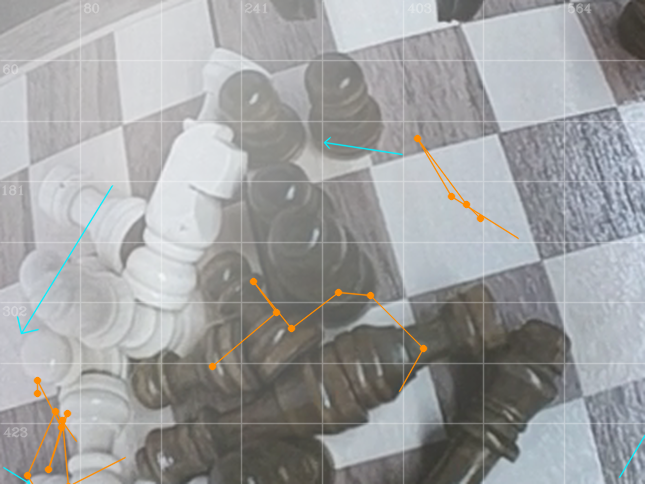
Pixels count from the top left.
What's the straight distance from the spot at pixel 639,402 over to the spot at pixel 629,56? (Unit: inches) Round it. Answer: 3
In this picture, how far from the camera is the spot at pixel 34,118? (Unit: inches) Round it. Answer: 6
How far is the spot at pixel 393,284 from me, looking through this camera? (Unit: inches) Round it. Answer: 5
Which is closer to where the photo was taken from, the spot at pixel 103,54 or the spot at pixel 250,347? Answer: spot at pixel 250,347
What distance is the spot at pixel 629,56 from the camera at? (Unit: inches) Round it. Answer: 5
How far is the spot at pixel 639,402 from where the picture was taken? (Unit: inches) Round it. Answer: 5
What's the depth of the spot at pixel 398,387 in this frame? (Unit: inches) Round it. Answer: 4
